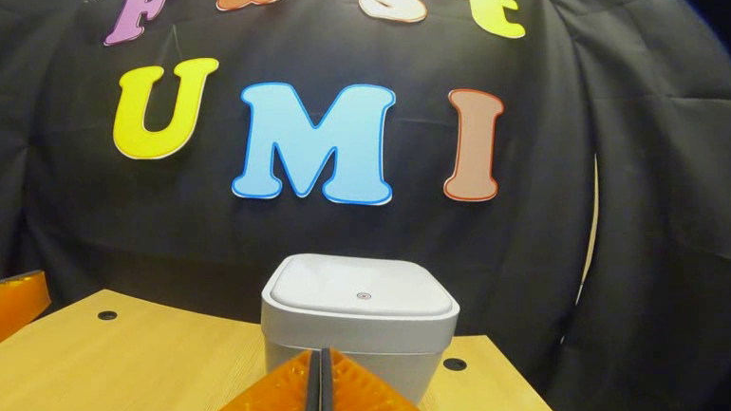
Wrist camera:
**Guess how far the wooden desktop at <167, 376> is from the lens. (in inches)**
14.4 in

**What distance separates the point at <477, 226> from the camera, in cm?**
72.3 cm

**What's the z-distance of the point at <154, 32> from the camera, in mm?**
575 mm

